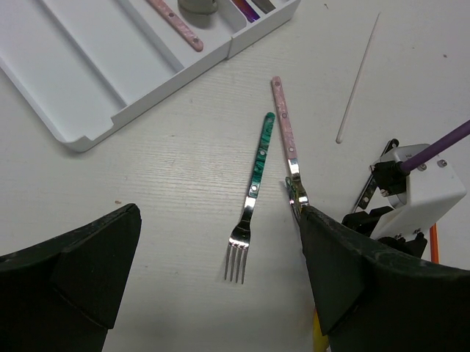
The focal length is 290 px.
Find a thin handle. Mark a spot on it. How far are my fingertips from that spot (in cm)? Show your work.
Where the fingertips would meet: pixel (219, 211), depth ≈ 14.9 cm
Thin handle: pixel (281, 105), depth ≈ 38.0 cm
Ahead = object depth - fingertip depth = 38.0 - 14.9 = 23.1 cm
Right of the fingertips ≈ 7.4 cm
Down from the fingertips ≈ -11.3 cm
Straight-line distance = √(ahead² + right² + down²) = √(23.1² + 7.4² + (-11.3)²) = 26.8 cm
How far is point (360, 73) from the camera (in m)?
0.413
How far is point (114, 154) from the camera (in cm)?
33.7
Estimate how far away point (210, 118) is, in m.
0.365
